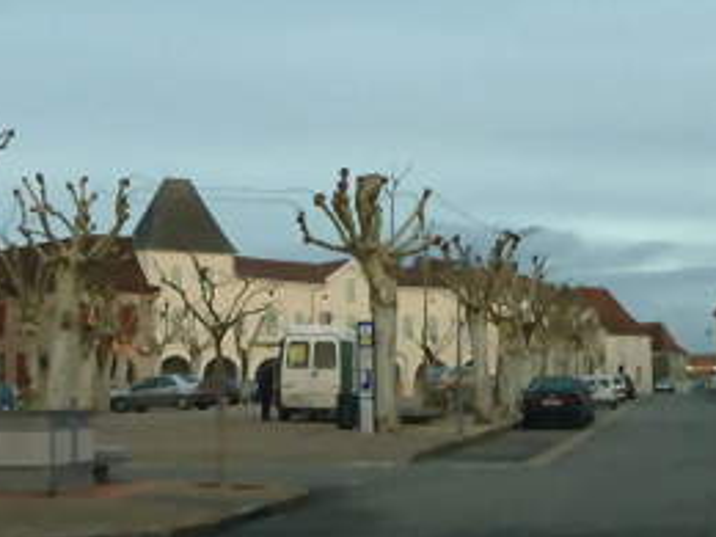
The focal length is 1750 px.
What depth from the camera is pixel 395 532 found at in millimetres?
16470

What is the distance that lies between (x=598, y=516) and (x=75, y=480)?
237 inches

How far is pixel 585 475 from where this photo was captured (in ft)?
86.8

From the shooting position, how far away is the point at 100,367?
222 ft

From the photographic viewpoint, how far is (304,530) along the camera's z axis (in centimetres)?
1679

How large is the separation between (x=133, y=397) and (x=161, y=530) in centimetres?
5546

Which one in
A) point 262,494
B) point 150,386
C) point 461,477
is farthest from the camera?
point 150,386

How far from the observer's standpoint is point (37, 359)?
140ft

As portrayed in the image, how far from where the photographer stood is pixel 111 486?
71.6 ft

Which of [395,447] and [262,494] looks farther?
[395,447]

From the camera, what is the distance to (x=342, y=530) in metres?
16.8

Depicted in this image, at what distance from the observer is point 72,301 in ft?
118

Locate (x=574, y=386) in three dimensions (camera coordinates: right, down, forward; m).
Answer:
(6.02, 3.29, 49.40)

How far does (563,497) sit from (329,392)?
101 feet

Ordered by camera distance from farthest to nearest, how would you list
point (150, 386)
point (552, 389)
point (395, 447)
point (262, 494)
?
point (150, 386) → point (552, 389) → point (395, 447) → point (262, 494)

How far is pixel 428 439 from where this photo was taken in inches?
1448

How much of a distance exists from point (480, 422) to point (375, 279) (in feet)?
26.8

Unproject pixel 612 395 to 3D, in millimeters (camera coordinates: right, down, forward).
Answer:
(11527, 5727, 80398)

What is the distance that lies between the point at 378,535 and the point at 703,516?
4.29 meters

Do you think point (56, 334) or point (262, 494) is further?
point (56, 334)

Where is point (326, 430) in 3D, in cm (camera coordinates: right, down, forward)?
(-79, 397, 4310)

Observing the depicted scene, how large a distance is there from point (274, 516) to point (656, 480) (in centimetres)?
836

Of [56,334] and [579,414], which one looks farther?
[579,414]
